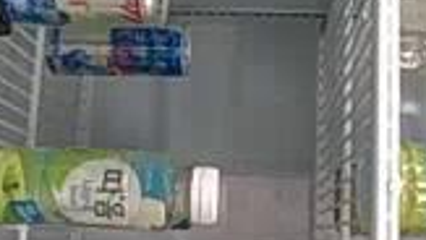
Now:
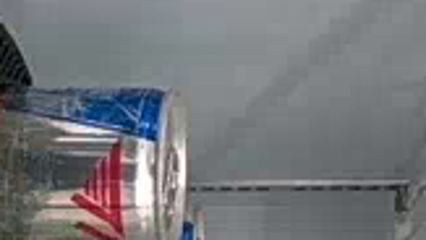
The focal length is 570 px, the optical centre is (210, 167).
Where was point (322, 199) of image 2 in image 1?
[276, 21]
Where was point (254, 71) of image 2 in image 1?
out of view
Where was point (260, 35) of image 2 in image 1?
out of view
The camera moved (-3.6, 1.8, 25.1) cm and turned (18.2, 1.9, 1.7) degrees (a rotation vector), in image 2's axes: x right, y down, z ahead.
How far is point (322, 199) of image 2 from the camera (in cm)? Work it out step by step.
Same point in image 1: (276, 21)
Lens distortion: small
Without the rotation = (276, 21) rotated by (-18.2, -1.9, -1.7) degrees = (254, 204)
Parallax in x = 254 - 322 = -68 px
Pixels from centre = 254 - 210 = 44 px
Depth = (focal length * move right - pixels from centre * move ahead) / parallax = (570 * (-3.6) - 44 * 25.1) / (-68) = (-2052 - 1104.4) / (-68) = -3156.4 / (-68) = 46.4 cm
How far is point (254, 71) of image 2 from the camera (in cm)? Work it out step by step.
Same point in image 1: out of view, so can't triangulate
Depth ≈ 30.3 cm
